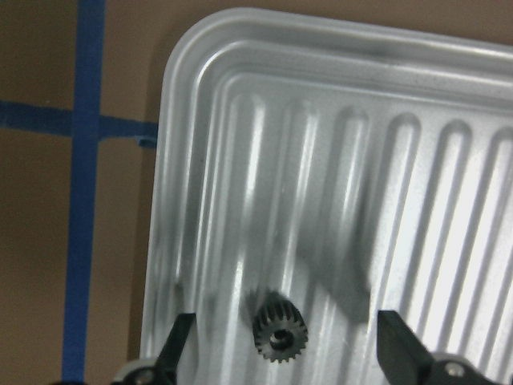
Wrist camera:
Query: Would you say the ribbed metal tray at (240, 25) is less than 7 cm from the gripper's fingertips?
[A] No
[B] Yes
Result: A
